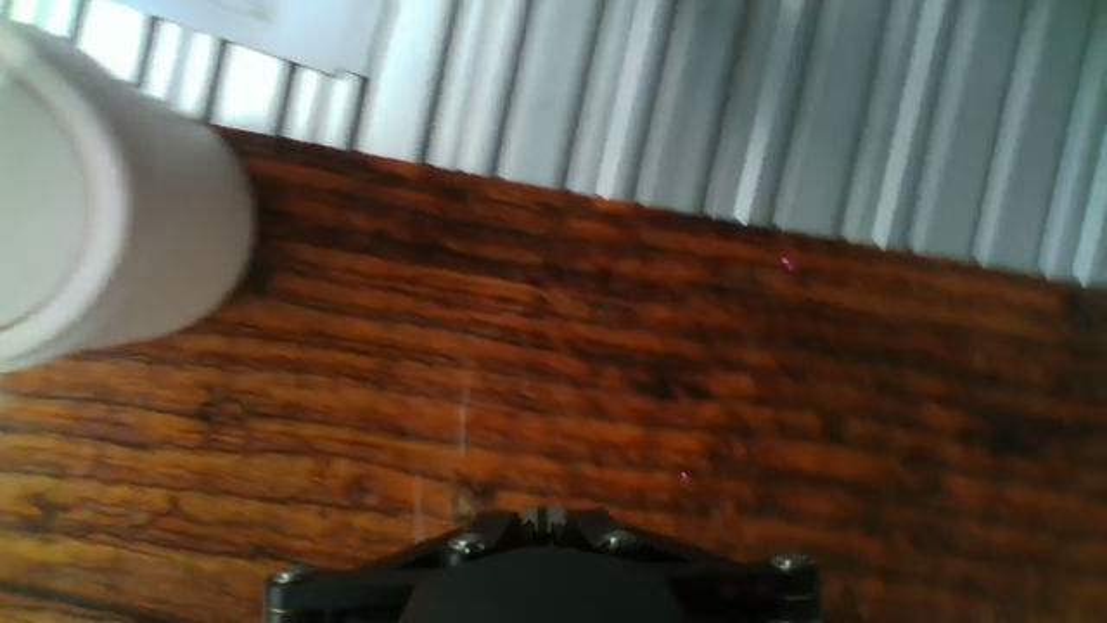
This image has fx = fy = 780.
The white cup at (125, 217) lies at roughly 29cm from the camera.
